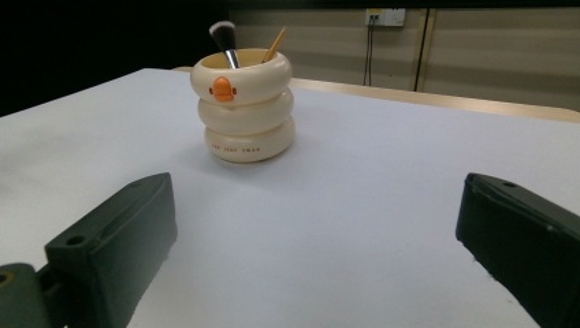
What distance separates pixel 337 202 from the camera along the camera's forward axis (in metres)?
0.255

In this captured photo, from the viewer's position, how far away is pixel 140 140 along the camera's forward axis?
0.380m

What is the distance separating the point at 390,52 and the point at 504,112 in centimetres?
112.7

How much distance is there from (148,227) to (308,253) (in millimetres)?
155

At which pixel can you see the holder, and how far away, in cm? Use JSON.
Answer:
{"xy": [244, 104], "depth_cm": 27.6}

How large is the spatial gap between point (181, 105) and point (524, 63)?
139.5cm

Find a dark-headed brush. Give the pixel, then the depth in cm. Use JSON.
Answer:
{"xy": [222, 36], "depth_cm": 31.5}

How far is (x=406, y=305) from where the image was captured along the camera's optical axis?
6.86 inches

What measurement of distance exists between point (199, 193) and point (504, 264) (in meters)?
0.250

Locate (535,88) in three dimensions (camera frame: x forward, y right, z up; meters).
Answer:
(1.235, 1.030, 0.313)

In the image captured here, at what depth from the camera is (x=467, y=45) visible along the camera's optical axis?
1.273m

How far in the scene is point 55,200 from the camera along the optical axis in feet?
0.936

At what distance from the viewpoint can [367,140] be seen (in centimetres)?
33.9

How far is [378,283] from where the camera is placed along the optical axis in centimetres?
18.8

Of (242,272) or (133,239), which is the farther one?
(242,272)

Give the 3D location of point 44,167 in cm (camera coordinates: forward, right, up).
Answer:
(33.9, -28.2, -0.5)

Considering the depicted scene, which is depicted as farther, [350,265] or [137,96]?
[137,96]

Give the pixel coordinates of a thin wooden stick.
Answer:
[274, 45]

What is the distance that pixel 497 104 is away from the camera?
439 millimetres

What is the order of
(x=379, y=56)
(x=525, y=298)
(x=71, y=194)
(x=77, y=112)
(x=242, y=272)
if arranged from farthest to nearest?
(x=379, y=56)
(x=77, y=112)
(x=71, y=194)
(x=242, y=272)
(x=525, y=298)
